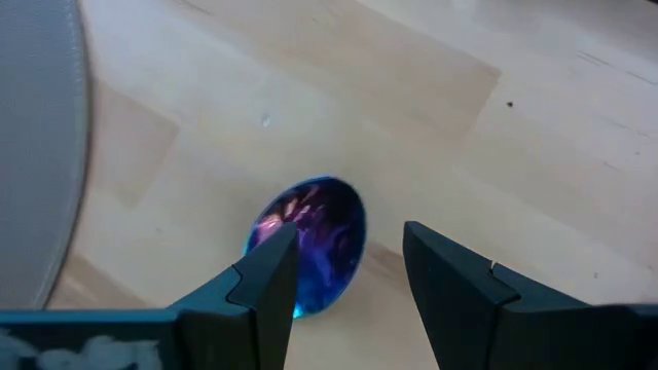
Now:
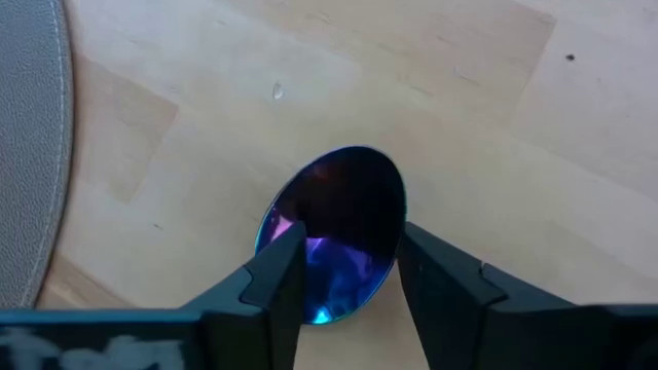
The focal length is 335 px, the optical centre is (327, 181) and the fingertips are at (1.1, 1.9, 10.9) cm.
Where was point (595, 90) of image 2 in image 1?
[530, 133]
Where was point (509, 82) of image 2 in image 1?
[459, 123]
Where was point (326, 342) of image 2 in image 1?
[300, 335]
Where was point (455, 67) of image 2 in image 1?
[415, 107]
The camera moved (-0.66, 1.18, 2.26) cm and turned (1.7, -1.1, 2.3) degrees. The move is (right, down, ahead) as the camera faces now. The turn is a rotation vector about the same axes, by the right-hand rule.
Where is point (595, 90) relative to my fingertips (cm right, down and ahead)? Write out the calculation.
Match in image 1: (530, 133)
Lens distortion: small
Corrected for the turn = (530, 133) rotated by (-1.7, 1.1, -2.3) degrees = (536, 134)
Shift in x = 536 - 595 = -59 px
Pixels from centre = 536 - 327 = 209 px
Depth = (focal length * move right - pixels from centre * move ahead) / shift = (335 * (-0.66) - 209 * 2.26) / (-59) = (-221.1 - 472.34) / (-59) = -693.44 / (-59) = 11.8 cm
Right of the camera = (x - centre x) * depth / focal length = (595 - 327) * 11.8 / 335 = 9.4 cm
Down from the camera = (y - centre y) * depth / focal length = (90 - 181) * 11.8 / 335 = -3.2 cm
From the fingertips = (right, down, depth) - fingertips = (9.4, -3.2, 11.8) - (1.1, 1.9, 10.9) = (8.3, -5.1, 0.9) cm
Would the fingertips close on that exact spot? no
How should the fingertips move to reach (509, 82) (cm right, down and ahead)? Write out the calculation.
Match in image 1: (459, 123)
Lens distortion: small
Corrected for the turn = (459, 123) rotated by (-1.7, 1.1, -2.3) degrees = (464, 127)
Shift in x = 464 - 509 = -45 px
Pixels from centre = 464 - 327 = 137 px
Depth = (focal length * move right - pixels from centre * move ahead) / shift = (335 * (-0.66) - 137 * 2.26) / (-45) = (-221.1 - 309.62) / (-45) = -530.72 / (-45) = 11.8 cm
Right of the camera = (x - centre x) * depth / focal length = (509 - 327) * 11.8 / 335 = 6.4 cm
Down from the camera = (y - centre y) * depth / focal length = (82 - 181) * 11.8 / 335 = -3.5 cm
From the fingertips = (right, down, depth) - fingertips = (6.4, -3.5, 11.8) - (1.1, 1.9, 10.9) = (5.3, -5.4, 0.9) cm
Would the fingertips close on that exact spot? no
